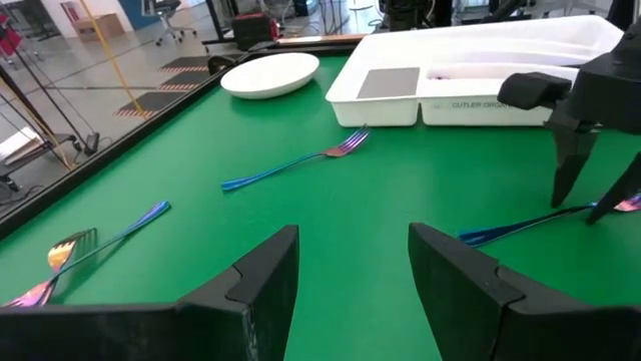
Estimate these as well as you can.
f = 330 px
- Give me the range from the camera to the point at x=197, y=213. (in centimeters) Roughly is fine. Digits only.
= 38
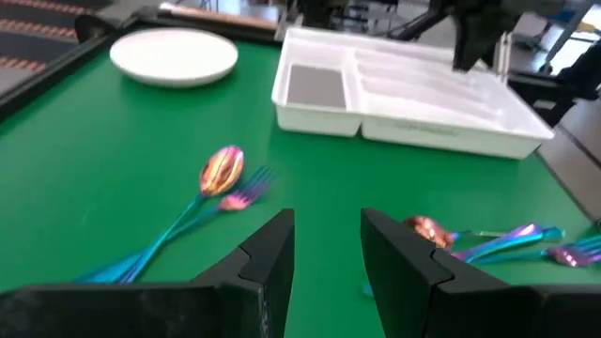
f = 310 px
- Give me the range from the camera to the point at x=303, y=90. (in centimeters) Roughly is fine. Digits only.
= 52
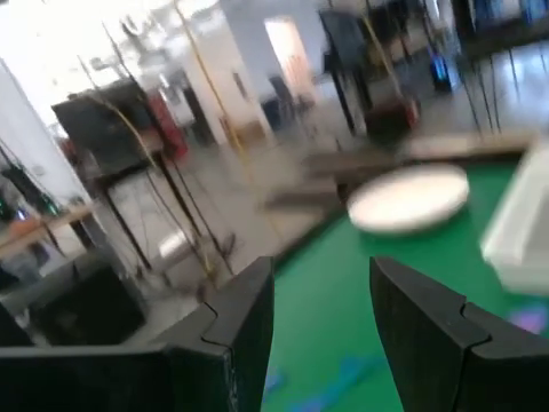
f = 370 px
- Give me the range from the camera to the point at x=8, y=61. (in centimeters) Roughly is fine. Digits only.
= 346
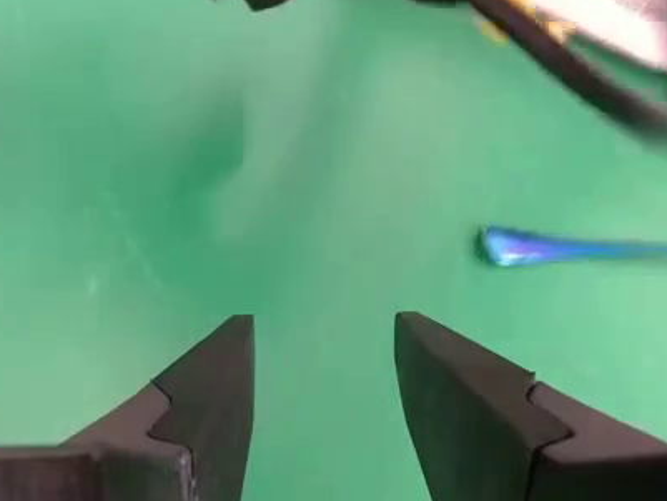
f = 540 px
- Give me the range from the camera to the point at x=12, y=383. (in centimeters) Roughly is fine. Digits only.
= 17
